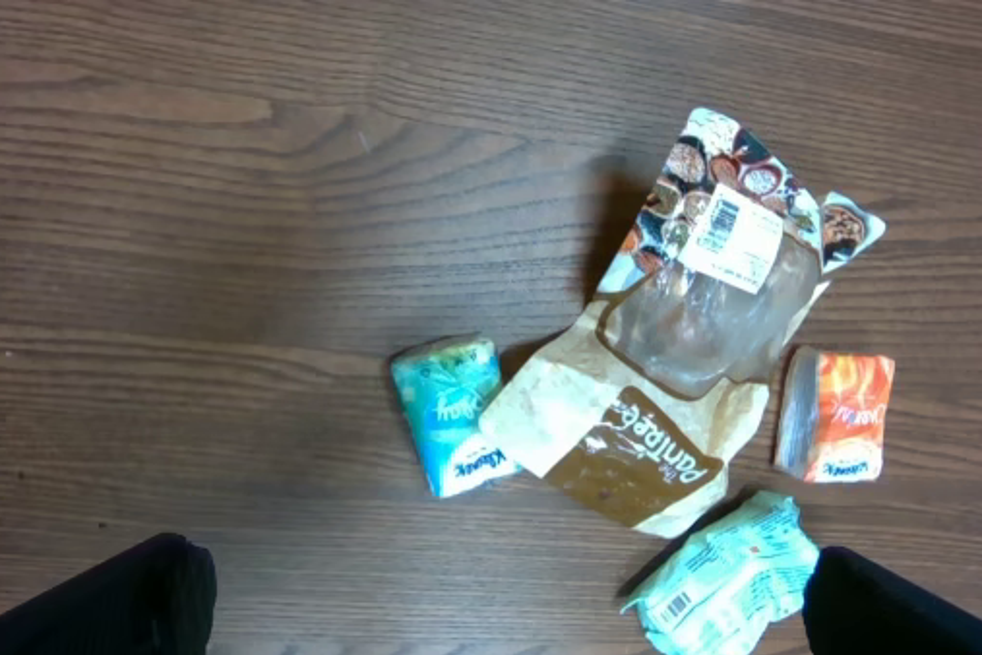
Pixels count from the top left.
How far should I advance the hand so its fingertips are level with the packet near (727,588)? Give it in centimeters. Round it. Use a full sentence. The forward distance from the fingertips along the gripper's pointing direction to the packet near (727,588) is 19 cm.
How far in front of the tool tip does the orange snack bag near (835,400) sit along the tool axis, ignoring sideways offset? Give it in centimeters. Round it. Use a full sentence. The remaining forward travel before the fingers are even with the orange snack bag near (835,400) is 23 cm.
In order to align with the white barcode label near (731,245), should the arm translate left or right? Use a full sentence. Relative to the end effector, the white barcode label near (731,245) falls on the right.
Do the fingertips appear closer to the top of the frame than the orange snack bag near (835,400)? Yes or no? No.
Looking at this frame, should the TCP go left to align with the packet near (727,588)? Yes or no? no
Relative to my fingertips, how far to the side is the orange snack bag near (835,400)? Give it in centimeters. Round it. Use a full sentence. In the left-right direction, the orange snack bag near (835,400) is displaced from the claw by 19 cm to the right.
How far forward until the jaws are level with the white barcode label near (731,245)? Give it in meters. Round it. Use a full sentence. The white barcode label near (731,245) lies ahead of the gripper tips, along the gripper axis, by 0.22 m.
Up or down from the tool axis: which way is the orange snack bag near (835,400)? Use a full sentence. To aim directly at the orange snack bag near (835,400), the end effector must shift, in its own frame, down.
